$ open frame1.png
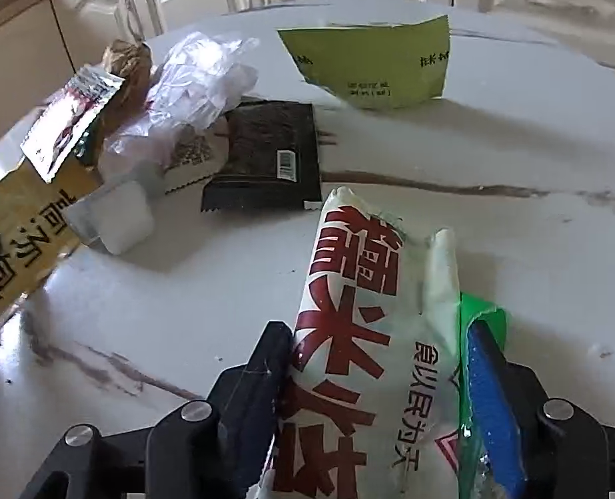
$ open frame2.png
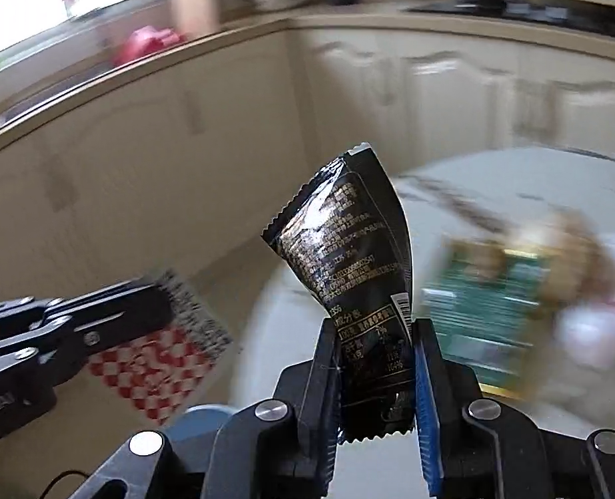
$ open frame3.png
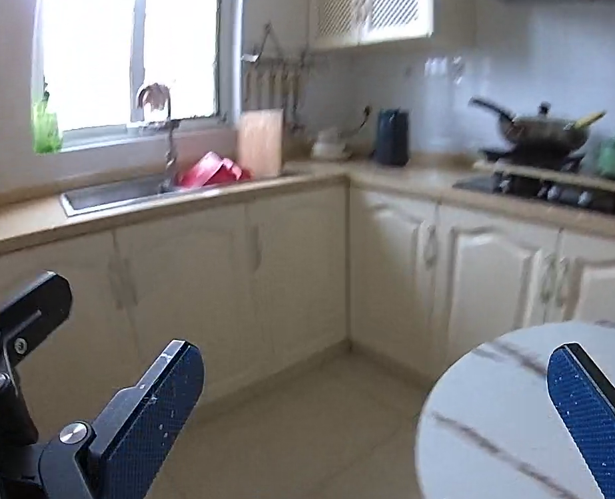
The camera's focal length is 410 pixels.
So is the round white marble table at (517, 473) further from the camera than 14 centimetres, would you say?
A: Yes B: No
A: Yes
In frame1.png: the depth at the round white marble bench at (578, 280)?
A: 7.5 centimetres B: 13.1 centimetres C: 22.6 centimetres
B: 13.1 centimetres
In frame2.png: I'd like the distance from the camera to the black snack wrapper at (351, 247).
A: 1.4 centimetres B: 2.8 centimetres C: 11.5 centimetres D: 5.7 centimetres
C: 11.5 centimetres
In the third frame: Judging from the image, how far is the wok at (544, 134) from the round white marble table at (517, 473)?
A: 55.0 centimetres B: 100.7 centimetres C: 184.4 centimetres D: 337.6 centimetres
B: 100.7 centimetres
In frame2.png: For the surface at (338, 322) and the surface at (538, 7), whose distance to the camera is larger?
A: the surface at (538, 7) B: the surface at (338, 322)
A: the surface at (538, 7)
